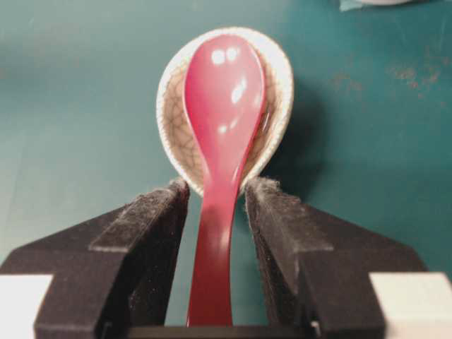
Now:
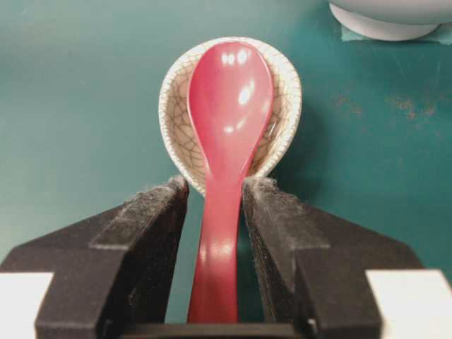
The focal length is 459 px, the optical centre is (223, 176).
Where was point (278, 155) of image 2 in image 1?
[271, 148]
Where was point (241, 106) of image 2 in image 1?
[234, 104]
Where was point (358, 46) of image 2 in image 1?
[357, 14]
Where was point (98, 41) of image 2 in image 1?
[102, 42]
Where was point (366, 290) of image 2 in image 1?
on the gripper
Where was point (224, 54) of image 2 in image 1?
[215, 51]
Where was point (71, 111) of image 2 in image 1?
[83, 117]
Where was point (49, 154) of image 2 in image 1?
[66, 162]
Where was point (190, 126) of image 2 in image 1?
[188, 126]
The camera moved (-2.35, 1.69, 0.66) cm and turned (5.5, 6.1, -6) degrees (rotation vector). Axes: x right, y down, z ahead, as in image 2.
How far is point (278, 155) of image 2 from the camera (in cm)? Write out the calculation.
Match in image 1: (271, 148)
Lens distortion: small
With the camera's turn undone = (271, 148) rotated by (-5.5, -6.1, 6) degrees = (222, 195)
Shift in x = 222 − 278 = -56 px
Pixels from centre = 222 − 223 = -1 px
Depth = (focal length × move right − pixels from centre × move ahead) / shift = (459 × (-2.35) − (-1) × 0.66) / (-56) = (-1078.65 − (-0.66)) / (-56) = -1077.99 / (-56) = 19.2 cm
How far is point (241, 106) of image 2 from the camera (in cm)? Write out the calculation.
Match in image 1: (234, 104)
Lens distortion: small
With the camera's turn undone = (234, 104) rotated by (-5.5, -6.1, 6) degrees = (190, 147)
Shift in x = 190 − 241 = -51 px
Pixels from centre = 190 − 223 = -33 px
Depth = (focal length × move right − pixels from centre × move ahead) / shift = (459 × (-2.35) − (-33) × 0.66) / (-51) = (-1078.65 − (-21.78)) / (-51) = -1056.87 / (-51) = 20.7 cm
